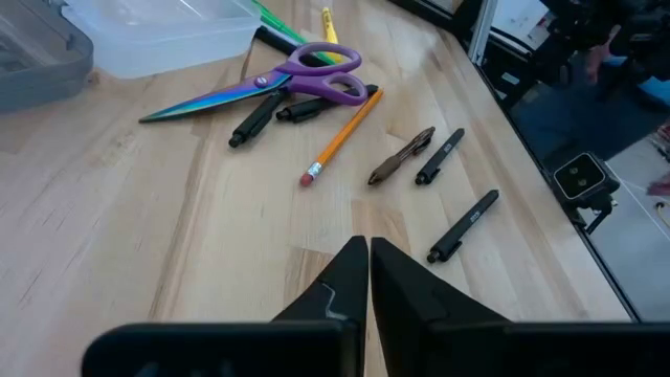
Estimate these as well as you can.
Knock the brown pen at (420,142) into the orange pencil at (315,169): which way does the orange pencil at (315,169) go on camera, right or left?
Left

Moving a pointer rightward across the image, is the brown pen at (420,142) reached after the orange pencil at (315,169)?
Yes

